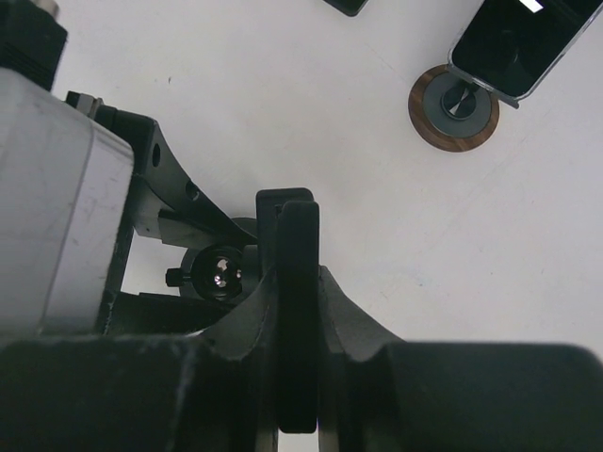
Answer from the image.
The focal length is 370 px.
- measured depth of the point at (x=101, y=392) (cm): 3
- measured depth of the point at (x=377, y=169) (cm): 36
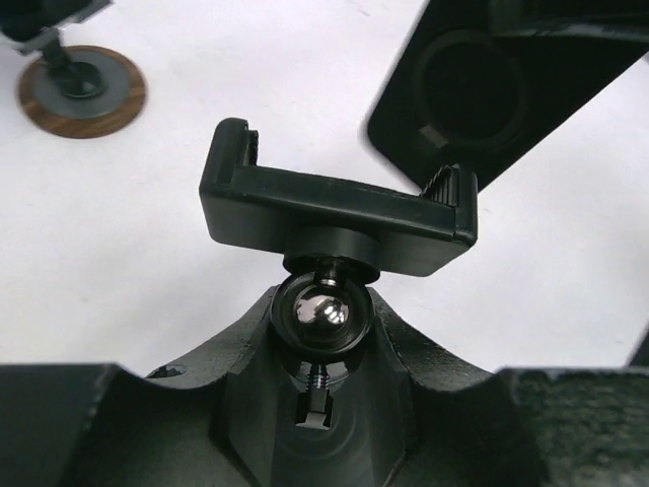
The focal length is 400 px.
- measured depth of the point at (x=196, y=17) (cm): 38
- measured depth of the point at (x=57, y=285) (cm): 26
